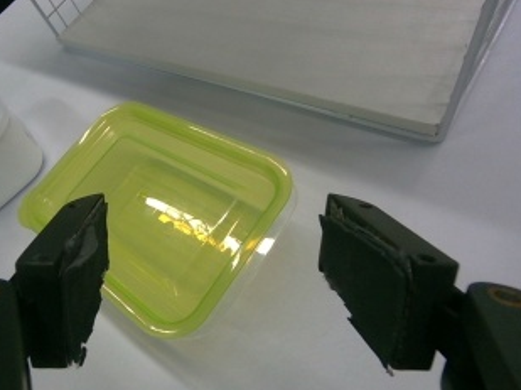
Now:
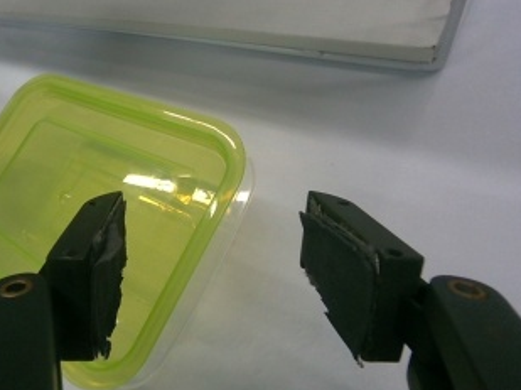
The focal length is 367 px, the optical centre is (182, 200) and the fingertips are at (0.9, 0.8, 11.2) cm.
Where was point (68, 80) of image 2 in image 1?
[151, 109]
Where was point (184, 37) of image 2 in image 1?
[241, 89]
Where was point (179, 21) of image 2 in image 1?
[239, 75]
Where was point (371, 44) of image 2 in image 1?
[390, 116]
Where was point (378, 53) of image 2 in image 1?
[394, 123]
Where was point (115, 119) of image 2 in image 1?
[187, 144]
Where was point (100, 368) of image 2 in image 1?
[164, 322]
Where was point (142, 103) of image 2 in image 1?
[210, 134]
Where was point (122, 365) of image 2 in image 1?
[183, 323]
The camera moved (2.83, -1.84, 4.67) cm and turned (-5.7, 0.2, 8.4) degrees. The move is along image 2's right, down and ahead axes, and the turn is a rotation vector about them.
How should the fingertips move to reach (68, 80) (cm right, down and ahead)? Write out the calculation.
Match in image 1: (151, 109)
Lens distortion: small
With the camera's turn undone = (151, 109) rotated by (5.7, -0.2, -8.4) degrees = (133, 75)
Disparity in x = 133 - 68 = 65 px
Pixels from centre = 133 - 182 = -49 px
Depth = (focal length × move right - pixels from centre × move ahead) / disparity = (367 × 2.83 - (-49) × 4.67) / 65 = (1038.61 - (-228.83)) / 65 = 1267.44 / 65 = 19.5 cm
Right of the camera = (x - centre x) × depth / focal length = (68 - 182) × 19.5 / 367 = -6.1 cm
Down from the camera = (y - centre y) × depth / focal length = (80 - 200) × 19.5 / 367 = -6.4 cm
Offset = (right, down, depth) - fingertips = (-6.1, -6.4, 19.5) - (0.9, 0.8, 11.2) = (-7.0, -7.2, 8.3) cm
Between the fingers? no
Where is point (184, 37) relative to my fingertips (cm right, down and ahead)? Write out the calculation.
Match in image 1: (241, 89)
Lens distortion: small
With the camera's turn undone = (241, 89) rotated by (5.7, -0.2, -8.4) degrees = (222, 40)
Disparity in x = 222 - 184 = 38 px
Pixels from centre = 222 - 182 = 40 px
Depth = (focal length × move right - pixels from centre × move ahead) / disparity = (367 × 2.83 - 40 × 4.67) / 38 = (1038.61 - 186.8) / 38 = 851.81 / 38 = 22.4 cm
Right of the camera = (x - centre x) × depth / focal length = (184 - 182) × 22.4 / 367 = 0.1 cm
Down from the camera = (y - centre y) × depth / focal length = (37 - 200) × 22.4 / 367 = -9.9 cm
Offset = (right, down, depth) - fingertips = (0.1, -9.9, 22.4) - (0.9, 0.8, 11.2) = (-0.8, -10.7, 11.2) cm
Between the fingers? no
